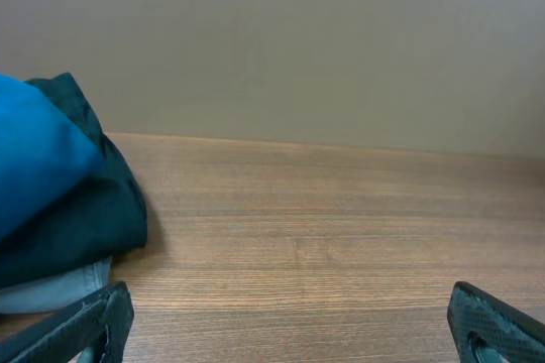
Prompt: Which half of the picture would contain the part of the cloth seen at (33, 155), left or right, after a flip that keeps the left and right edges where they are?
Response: left

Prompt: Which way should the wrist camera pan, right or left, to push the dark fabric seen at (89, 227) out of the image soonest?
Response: right

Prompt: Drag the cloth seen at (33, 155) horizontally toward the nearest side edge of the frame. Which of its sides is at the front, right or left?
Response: left

